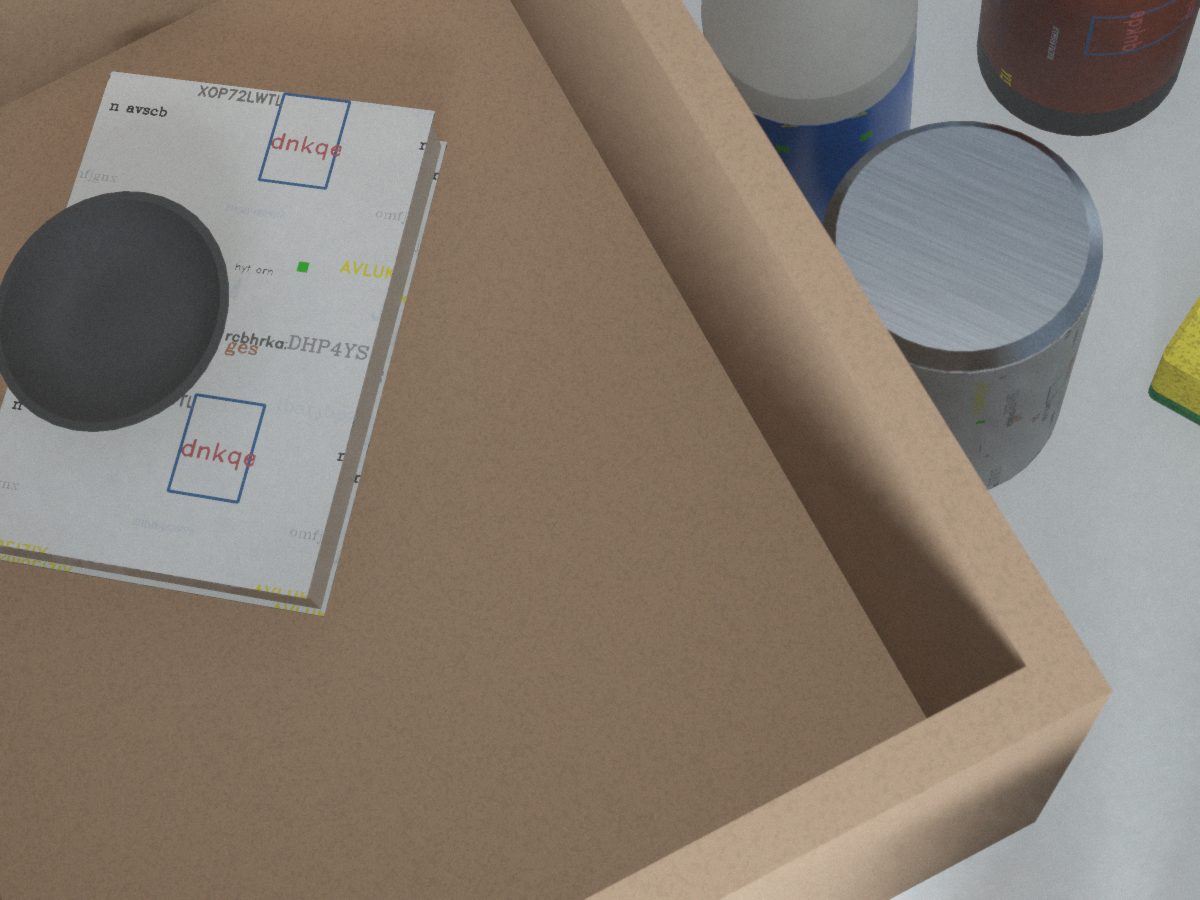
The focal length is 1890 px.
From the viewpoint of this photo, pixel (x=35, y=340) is 61 centimeters away.
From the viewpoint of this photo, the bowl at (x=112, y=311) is 61 centimeters away.
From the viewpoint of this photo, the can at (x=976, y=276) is 49 centimeters away.
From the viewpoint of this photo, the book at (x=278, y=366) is 61 centimeters away.
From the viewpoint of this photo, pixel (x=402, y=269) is 63 centimeters away.
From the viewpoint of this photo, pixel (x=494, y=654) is 59 centimeters away.
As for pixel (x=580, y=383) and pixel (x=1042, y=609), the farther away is pixel (x=580, y=383).
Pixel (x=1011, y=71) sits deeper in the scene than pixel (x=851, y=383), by 18 centimeters.
